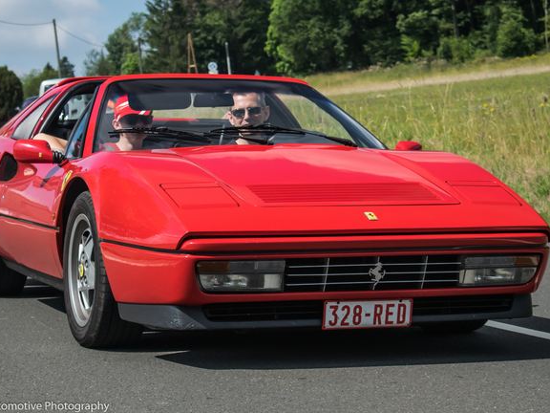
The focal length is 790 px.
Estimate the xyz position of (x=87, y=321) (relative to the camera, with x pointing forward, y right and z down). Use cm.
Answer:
(369, -88, 54)

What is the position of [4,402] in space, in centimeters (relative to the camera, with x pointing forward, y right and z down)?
(289, -99, 72)

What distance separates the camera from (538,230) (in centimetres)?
347

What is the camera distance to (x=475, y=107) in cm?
1334

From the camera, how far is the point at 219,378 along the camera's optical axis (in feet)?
10.4

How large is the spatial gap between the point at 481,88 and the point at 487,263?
73.7 feet

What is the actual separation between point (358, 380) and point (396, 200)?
794 millimetres

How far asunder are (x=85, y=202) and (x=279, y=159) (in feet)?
3.05

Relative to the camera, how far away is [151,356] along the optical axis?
3.54m

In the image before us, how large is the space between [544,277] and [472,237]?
317cm

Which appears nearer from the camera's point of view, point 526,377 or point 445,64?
point 526,377

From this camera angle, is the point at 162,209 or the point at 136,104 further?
the point at 136,104

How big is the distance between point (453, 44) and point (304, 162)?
76.3 meters

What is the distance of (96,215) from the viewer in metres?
3.49

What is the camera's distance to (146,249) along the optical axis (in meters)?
3.17

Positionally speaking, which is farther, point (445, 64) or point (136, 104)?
point (445, 64)

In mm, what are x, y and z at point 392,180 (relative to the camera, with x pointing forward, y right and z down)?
(3659, 545, -121)

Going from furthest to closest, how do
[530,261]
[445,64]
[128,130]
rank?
[445,64]
[128,130]
[530,261]

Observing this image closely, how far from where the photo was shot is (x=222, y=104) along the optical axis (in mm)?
4609

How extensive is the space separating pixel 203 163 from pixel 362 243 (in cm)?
88

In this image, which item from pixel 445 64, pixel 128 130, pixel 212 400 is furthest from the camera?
pixel 445 64

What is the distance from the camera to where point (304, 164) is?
3.71 m

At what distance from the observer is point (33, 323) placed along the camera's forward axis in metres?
4.46
